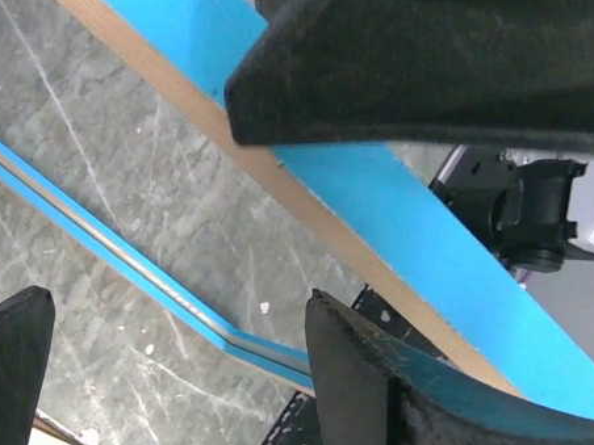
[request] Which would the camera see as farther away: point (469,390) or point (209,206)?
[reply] point (209,206)
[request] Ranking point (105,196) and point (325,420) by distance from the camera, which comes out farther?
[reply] point (105,196)
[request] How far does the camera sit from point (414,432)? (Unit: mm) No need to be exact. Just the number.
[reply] 78
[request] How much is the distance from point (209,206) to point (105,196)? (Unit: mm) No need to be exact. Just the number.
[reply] 87
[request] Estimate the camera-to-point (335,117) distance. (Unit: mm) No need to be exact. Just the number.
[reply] 91
